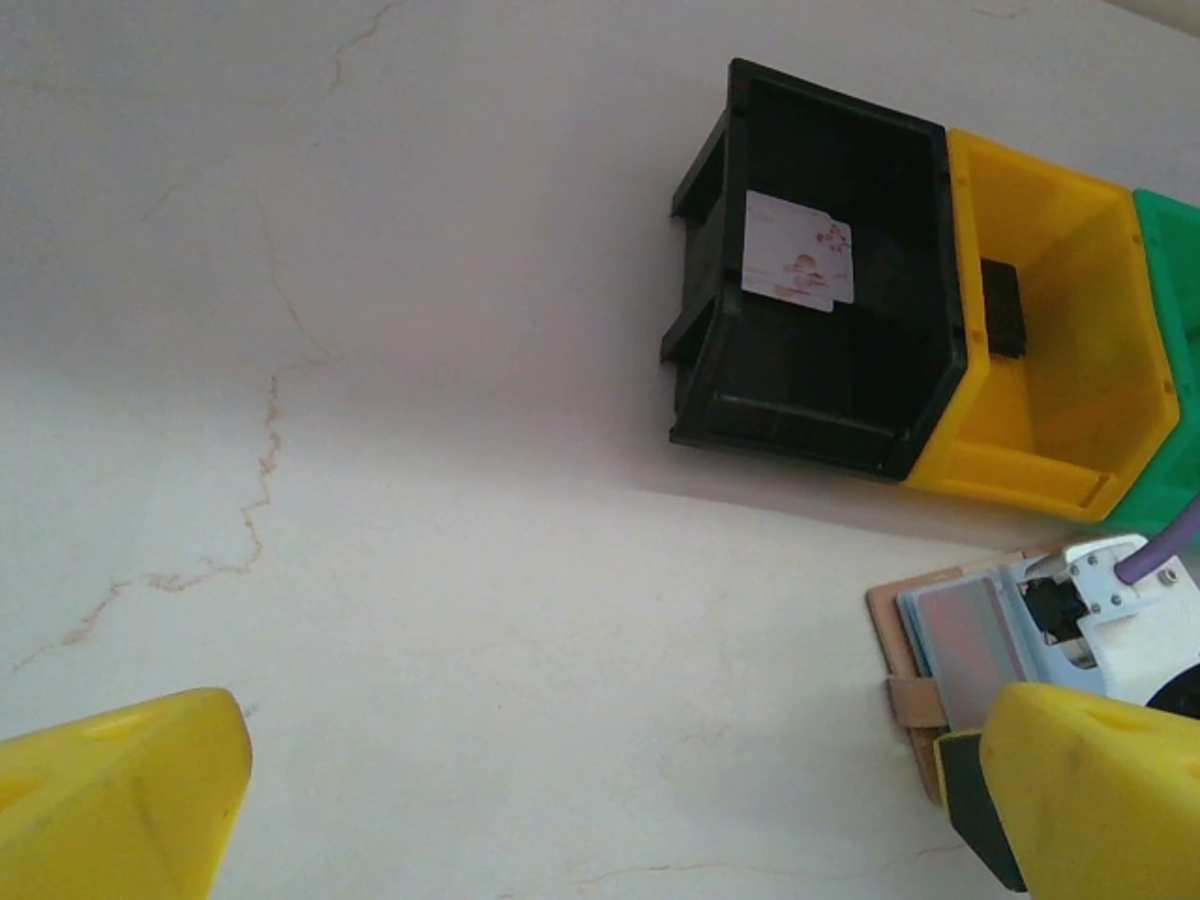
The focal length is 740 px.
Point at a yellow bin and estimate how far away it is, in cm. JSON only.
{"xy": [1052, 430], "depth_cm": 41.1}
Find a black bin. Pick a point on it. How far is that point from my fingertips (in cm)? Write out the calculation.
Where the fingertips would meet: at (613, 723), depth ≈ 9.4 cm
Black bin: at (848, 389), depth ≈ 39.4 cm
Forward = object depth − fingertip depth = 39.4 − 9.4 = 30.0 cm
Right of the fingertips ≈ 13.1 cm
Down from the fingertips ≈ -6.7 cm
Distance = √(forward² + right² + down²) = √(30.0² + 13.1² + (-6.7)²) = 33.4 cm
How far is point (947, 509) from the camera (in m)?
0.39
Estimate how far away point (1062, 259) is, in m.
0.43
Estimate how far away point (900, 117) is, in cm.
36.7
